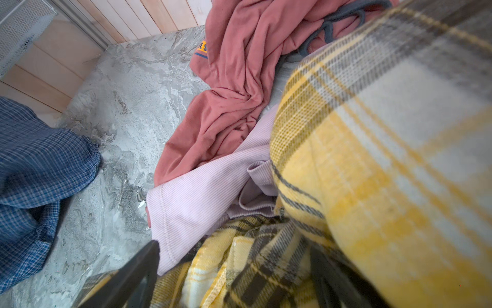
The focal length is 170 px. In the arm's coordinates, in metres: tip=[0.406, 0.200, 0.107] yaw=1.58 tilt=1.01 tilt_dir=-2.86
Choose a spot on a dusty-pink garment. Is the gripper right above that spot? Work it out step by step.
Dusty-pink garment: at (188, 203)
Where the gripper would land: (269, 248)
Gap right in the image ≈ -0.056 m
Gap up in the image ≈ 0.034 m
Image right, in the arm's axes = (cos(yaw), sin(yaw)) = (cos(1.58), sin(1.58)) = (-0.009, 1.000)
Image up, in the arm's axes = (-sin(yaw), cos(yaw)) = (-1.000, -0.009)
Move = gap right × image right + gap up × image up = -0.056 × (-0.009, 1.000) + 0.034 × (-1.000, -0.009) = (-0.033, -0.056) m
Target = tip + move = (0.406, 0.200) + (-0.033, -0.056) = (0.373, 0.144) m
Length of the move = √((-0.033)² + (-0.056)²) = 0.065 m
Lined up (within 0.02 m)? 0.065 ≥ 0.02, so no
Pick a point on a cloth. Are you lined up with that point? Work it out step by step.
Cloth: at (253, 30)
Where the gripper would land: (269, 248)
Gap right in the image ≈ 0.021 m (measured parallel to the ground, though from here the point appears left of the landing spot)
Gap up in the image ≈ 0.187 m
Image right, in the arm's axes = (cos(yaw), sin(yaw)) = (cos(1.58), sin(1.58)) = (-0.009, 1.000)
Image up, in the arm's axes = (-sin(yaw), cos(yaw)) = (-1.000, -0.009)
Move = gap right × image right + gap up × image up = 0.021 × (-0.009, 1.000) + 0.187 × (-1.000, -0.009) = (-0.187, 0.019) m
Target = tip + move = (0.406, 0.200) + (-0.187, 0.019) = (0.219, 0.219) m
Length of the move = √((-0.187)² + 0.019²) = 0.188 m
Lined up (within 0.02 m)? 0.188 ≥ 0.02, so no
